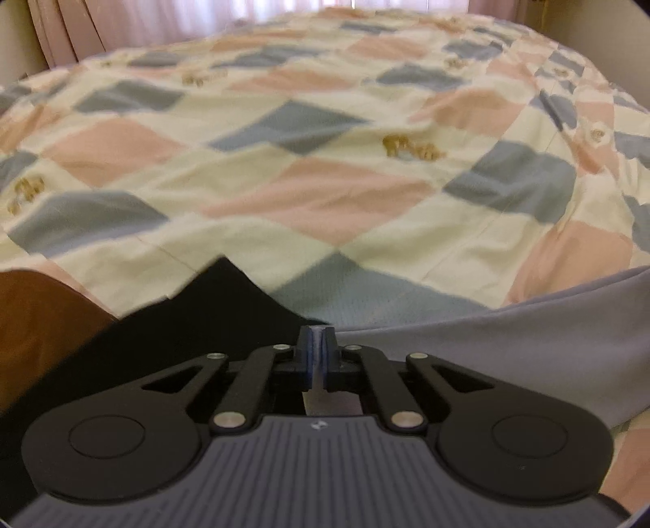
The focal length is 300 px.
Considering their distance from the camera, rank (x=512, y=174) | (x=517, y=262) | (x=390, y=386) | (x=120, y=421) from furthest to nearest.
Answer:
(x=512, y=174), (x=517, y=262), (x=390, y=386), (x=120, y=421)

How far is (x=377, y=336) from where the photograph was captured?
0.17 meters

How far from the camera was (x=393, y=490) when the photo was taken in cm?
4.0

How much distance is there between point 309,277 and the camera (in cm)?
21.6

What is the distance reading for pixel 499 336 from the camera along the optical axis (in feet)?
0.61

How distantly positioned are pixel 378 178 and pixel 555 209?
0.664 feet

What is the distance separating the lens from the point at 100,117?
31.4 cm

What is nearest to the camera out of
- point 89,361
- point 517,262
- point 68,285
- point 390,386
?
point 390,386

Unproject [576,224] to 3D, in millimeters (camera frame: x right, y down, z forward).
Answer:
(272, -37, 233)

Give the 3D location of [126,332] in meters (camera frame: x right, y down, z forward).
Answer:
(-0.120, 0.045, 0.158)

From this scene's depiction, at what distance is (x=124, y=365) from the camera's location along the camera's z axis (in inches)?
5.72

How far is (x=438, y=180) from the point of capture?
28.8 cm

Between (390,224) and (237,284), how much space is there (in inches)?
5.22

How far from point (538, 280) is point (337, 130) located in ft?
0.85

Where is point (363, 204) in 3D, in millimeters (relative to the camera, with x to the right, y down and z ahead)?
(39, -48, 261)

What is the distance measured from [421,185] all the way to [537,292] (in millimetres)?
152

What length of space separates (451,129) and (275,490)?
385 mm

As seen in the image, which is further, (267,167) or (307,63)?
(307,63)

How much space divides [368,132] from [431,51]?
0.38 metres

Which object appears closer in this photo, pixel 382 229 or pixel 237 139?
pixel 382 229

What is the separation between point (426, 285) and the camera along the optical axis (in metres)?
0.22

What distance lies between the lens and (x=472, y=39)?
1.762ft

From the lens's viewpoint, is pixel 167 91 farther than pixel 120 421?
Yes
